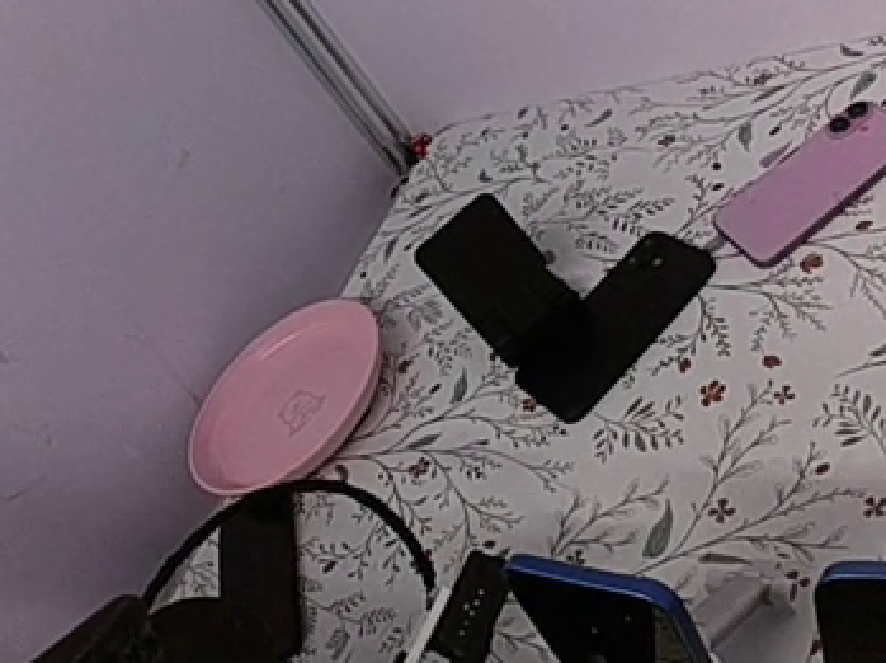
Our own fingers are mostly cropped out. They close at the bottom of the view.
Query: How far apart are the jaw tips and the blue phone seen at (618, 631)? Answer in millimeters. A rough figure will do.
Result: approx. 206 mm
